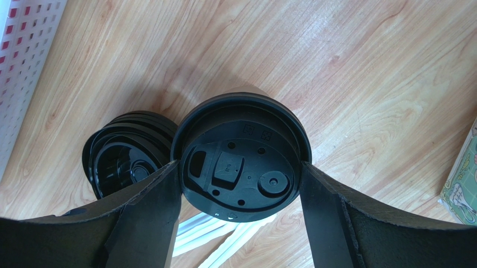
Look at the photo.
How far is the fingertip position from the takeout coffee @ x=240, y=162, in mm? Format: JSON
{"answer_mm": 10}
